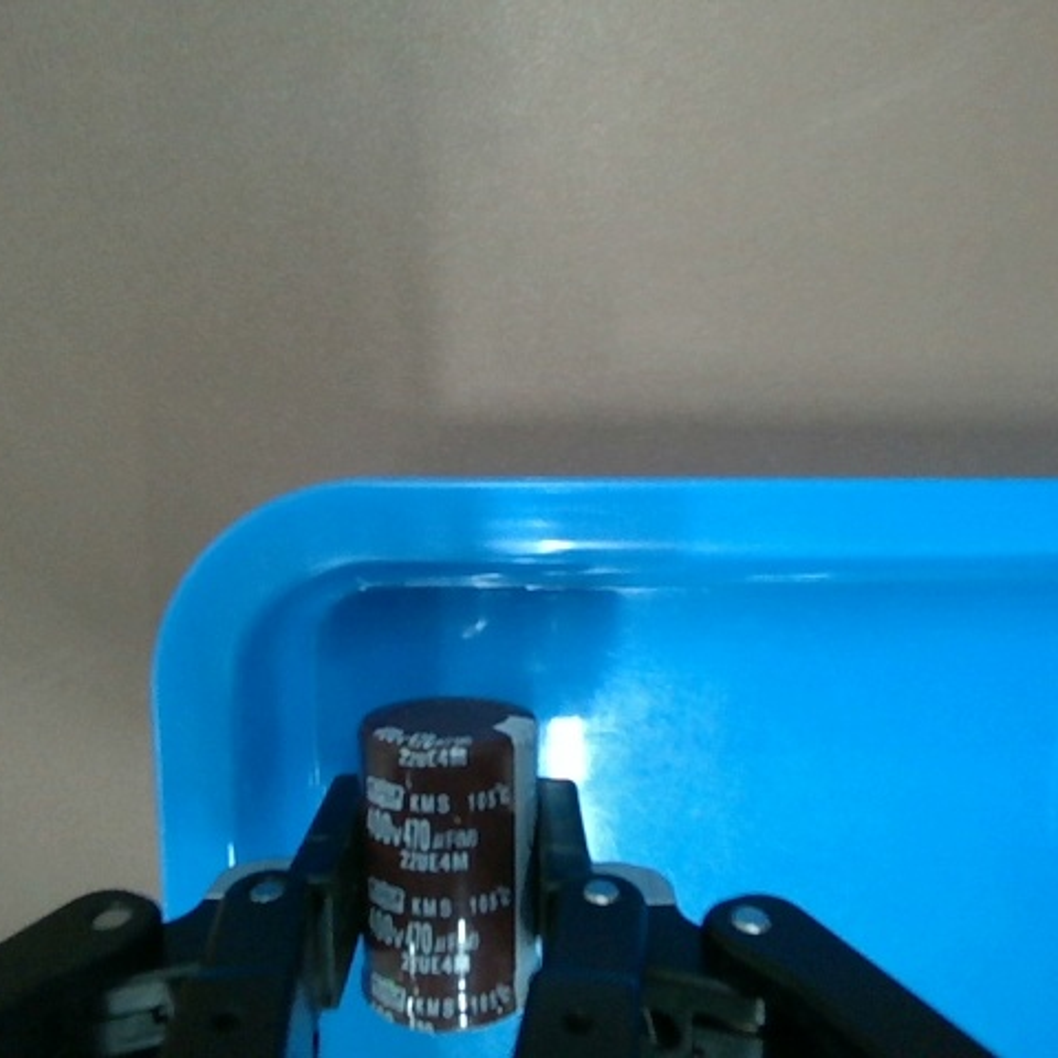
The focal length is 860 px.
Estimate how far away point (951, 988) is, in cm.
19.6
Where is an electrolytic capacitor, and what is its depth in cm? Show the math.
Location: (446, 862)
Endpoints: (364, 866), (530, 866)
Apparent size = 530 − 364 = 166 px
Actual size ≈ 2.6 cm
Depth = focal length × actual size ÷ apparent size = 860 × 2.6 ÷ 166 = 13.5 cm
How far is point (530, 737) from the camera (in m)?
0.136
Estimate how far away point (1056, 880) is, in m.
0.196
